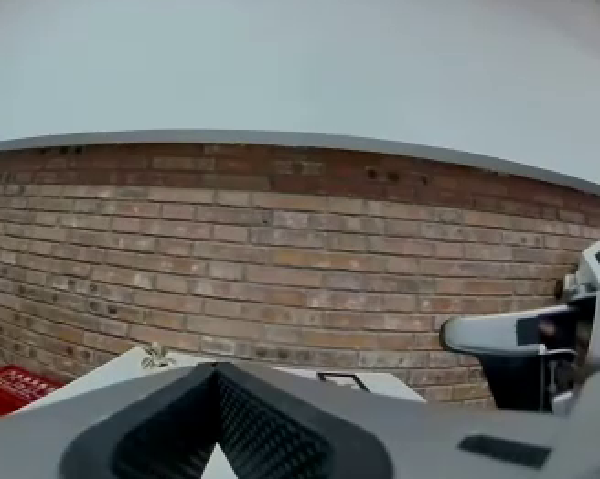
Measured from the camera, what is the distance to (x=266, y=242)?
0.847 m

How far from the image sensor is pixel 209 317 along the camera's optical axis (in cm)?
79.3

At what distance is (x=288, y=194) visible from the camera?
2.870 ft

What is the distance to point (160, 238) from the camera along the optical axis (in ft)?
2.613

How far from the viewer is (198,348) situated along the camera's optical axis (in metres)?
0.776

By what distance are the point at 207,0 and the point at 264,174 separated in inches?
28.03

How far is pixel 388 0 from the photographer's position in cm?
87.2

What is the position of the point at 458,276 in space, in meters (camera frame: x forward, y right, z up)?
(0.926, 0.531, -0.125)

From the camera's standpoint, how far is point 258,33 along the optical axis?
0.781 metres

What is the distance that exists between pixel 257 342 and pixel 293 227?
0.367 meters

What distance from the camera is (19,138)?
615 mm

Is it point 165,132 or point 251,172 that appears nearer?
point 165,132

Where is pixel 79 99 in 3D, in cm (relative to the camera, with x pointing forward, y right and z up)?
(66.8, -72.7, 49.3)

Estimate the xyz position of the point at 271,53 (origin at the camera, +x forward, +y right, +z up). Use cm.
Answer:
(77.7, -5.8, 58.9)

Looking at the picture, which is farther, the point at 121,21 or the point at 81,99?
the point at 121,21

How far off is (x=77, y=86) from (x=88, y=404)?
43.42 inches

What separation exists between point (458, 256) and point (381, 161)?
405mm

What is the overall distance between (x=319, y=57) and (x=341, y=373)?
955mm

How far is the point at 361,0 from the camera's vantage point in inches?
33.63

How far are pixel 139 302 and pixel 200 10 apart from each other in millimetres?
1072

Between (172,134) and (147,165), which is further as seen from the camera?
(147,165)
